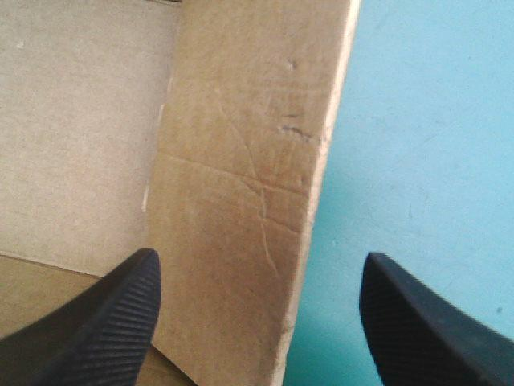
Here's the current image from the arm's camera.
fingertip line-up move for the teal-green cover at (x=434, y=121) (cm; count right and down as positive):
(10, -2)
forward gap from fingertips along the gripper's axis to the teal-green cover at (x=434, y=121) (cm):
12
